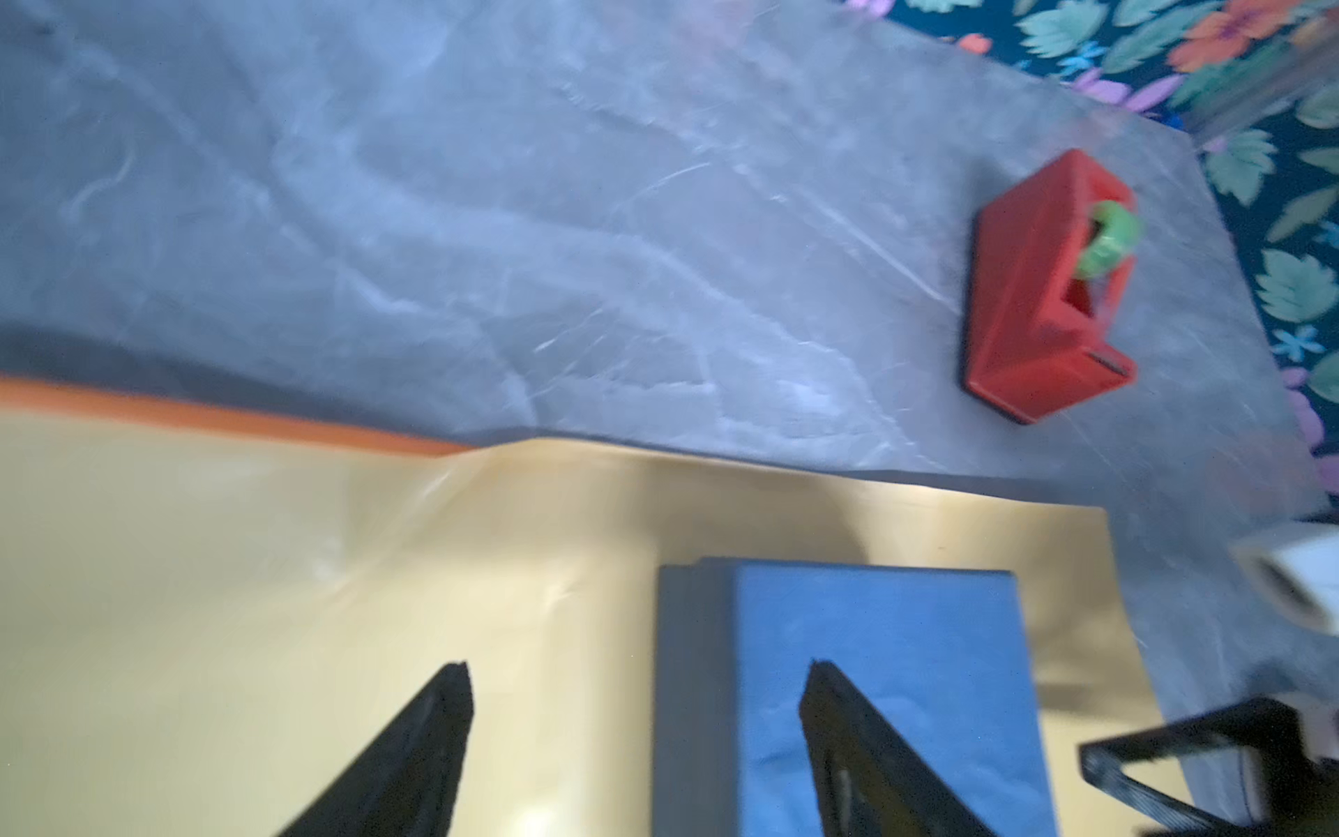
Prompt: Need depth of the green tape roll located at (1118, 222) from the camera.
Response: It's 27.5 cm away.

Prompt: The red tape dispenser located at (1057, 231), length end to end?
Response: I'd guess 15.5 cm.

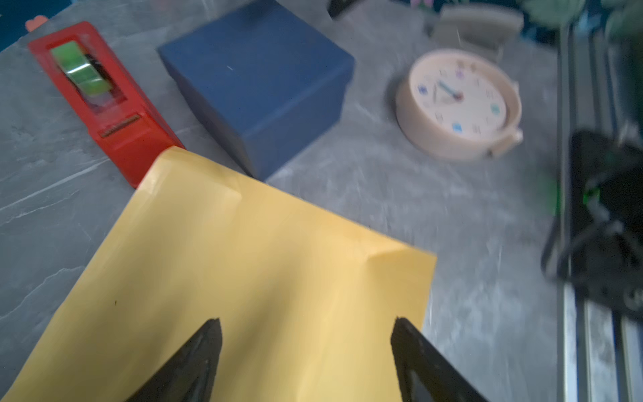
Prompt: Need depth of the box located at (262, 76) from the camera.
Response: It's 19.5 cm away.

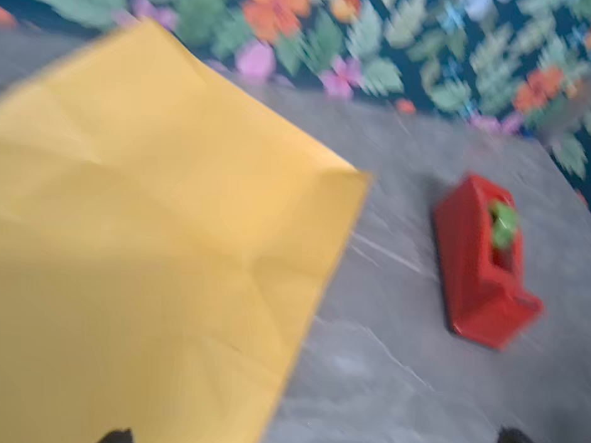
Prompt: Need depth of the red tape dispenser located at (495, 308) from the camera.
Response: It's 36.4 cm away.

